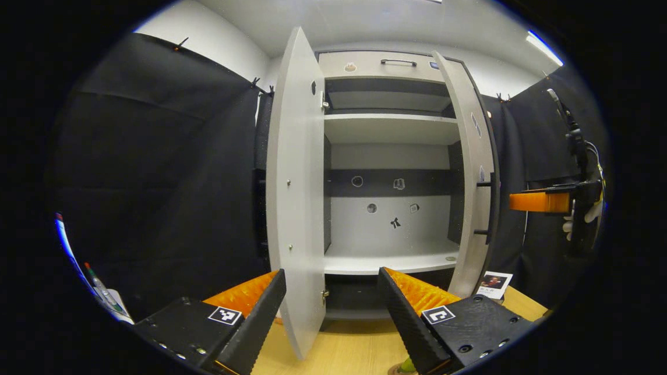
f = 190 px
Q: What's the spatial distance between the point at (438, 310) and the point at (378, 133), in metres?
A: It comes to 0.55 m.
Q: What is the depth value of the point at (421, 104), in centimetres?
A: Depth: 57 cm.
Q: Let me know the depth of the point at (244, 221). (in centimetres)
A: I'd estimate 98 cm.
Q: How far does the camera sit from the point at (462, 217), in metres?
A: That's 0.54 m.
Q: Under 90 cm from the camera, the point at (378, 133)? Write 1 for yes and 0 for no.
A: 1
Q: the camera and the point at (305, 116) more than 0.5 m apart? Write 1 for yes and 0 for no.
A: 0
